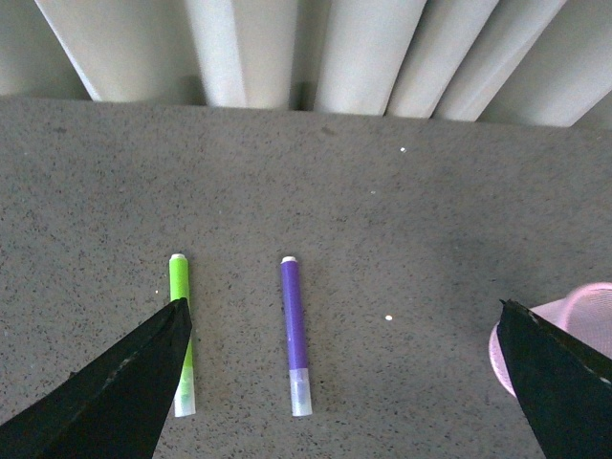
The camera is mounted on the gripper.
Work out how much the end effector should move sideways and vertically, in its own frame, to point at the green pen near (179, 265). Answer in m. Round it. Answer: 0.12 m to the left; 0.12 m down
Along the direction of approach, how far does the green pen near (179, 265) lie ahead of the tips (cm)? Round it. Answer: 20 cm
